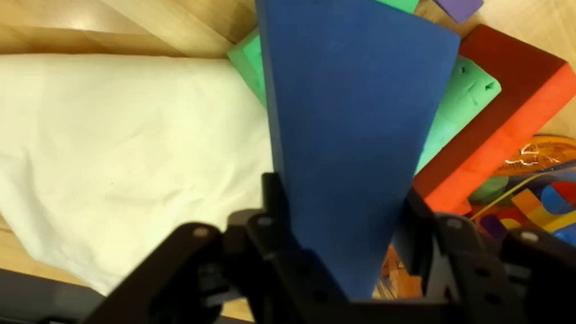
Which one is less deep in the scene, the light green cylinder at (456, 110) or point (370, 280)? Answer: Point (370, 280)
